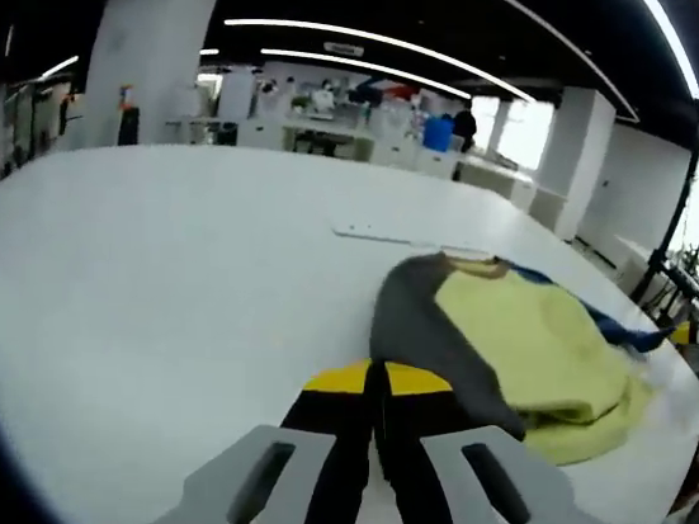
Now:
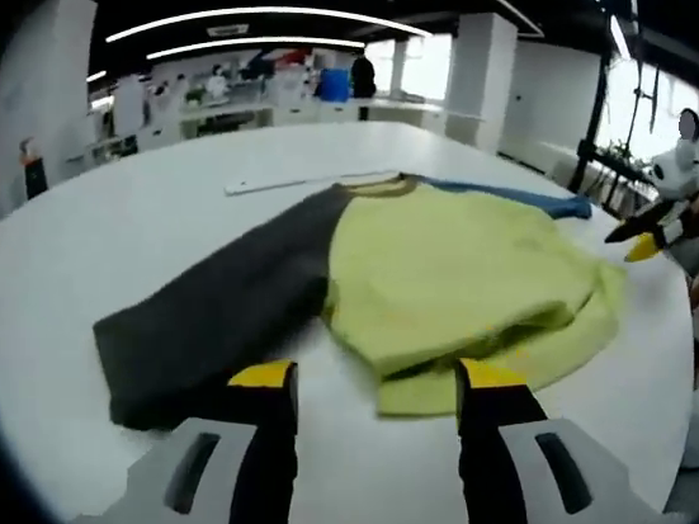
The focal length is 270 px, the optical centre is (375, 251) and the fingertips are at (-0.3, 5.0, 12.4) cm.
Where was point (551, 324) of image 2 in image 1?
[575, 420]
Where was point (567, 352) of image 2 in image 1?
[579, 445]
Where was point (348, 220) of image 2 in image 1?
[445, 290]
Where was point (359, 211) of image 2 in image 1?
[456, 284]
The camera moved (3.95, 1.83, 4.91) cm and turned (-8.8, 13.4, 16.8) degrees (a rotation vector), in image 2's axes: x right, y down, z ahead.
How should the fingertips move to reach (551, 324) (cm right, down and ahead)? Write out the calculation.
Match in image 1: (575, 420)
Lens distortion: too large to triangulate
Estimated depth: about 18.0 cm
Right of the camera: about 14.3 cm
Down from the camera: about 5.9 cm
From the fingertips = (right, down, depth) - fingertips = (14.3, 5.9, 18.0) - (-0.3, 5.0, 12.4) = (14.6, 0.9, 5.6) cm
Between the fingers? no
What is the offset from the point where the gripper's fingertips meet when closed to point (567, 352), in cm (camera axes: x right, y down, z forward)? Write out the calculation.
Match in image 1: (579, 445)
Lens distortion: too large to triangulate
Estimated depth: about 16.2 cm
Right of the camera: about 15.2 cm
Down from the camera: about 8.0 cm
From the fingertips = (right, down, depth) - fingertips = (15.2, 8.0, 16.2) - (-0.3, 5.0, 12.4) = (15.5, 3.0, 3.8) cm
Between the fingers? no
